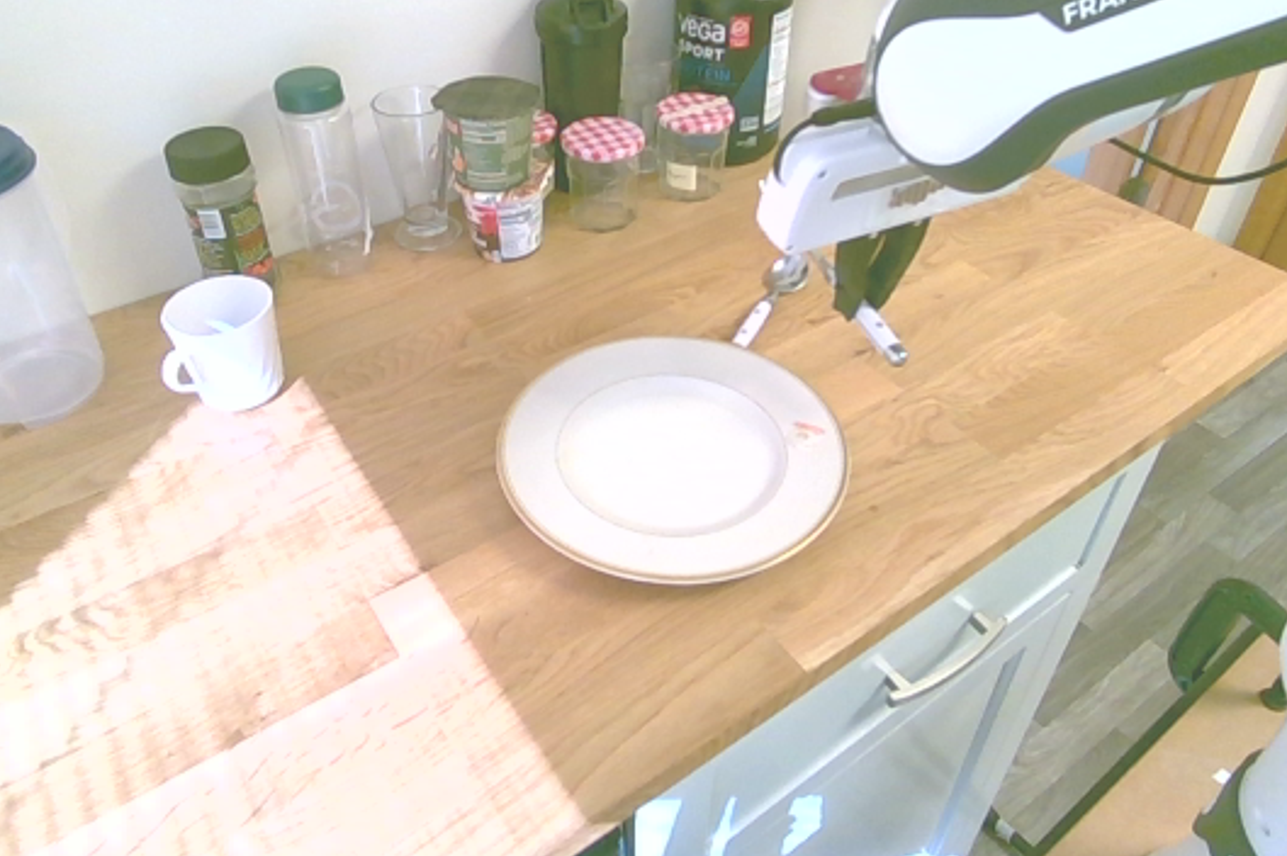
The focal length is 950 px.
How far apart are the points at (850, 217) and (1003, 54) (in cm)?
21.7
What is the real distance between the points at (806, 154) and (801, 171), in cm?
1.0
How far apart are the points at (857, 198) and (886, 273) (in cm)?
10.6
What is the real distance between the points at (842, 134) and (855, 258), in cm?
11.8
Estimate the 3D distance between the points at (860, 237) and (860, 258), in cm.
2.3
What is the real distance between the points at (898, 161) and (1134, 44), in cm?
22.9
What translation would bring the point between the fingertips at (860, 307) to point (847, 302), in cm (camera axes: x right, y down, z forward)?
-1.2, -0.3, -1.3
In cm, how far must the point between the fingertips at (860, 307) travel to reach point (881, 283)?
3.0
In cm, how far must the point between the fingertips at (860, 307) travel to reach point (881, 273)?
3.6
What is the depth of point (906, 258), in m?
0.670
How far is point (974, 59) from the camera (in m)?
0.399
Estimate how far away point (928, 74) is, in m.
0.417
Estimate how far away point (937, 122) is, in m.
0.422
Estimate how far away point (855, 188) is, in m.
0.590
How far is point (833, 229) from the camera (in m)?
0.605
